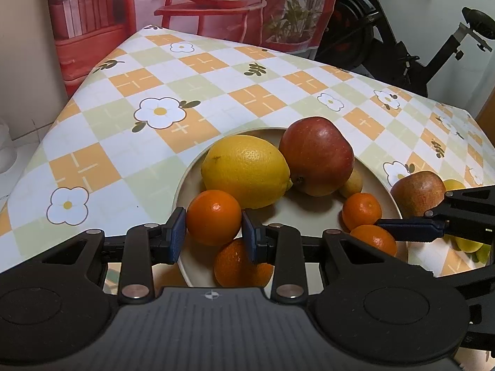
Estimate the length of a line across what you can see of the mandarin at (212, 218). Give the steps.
Physical size ≈ 3.2 cm
Endpoints: (210, 246), (216, 190)
Apparent size = √((216 − 210)² + (246 − 190)²) = 56 px
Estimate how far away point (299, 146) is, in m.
0.193
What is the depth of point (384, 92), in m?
0.403
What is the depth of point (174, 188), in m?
0.213
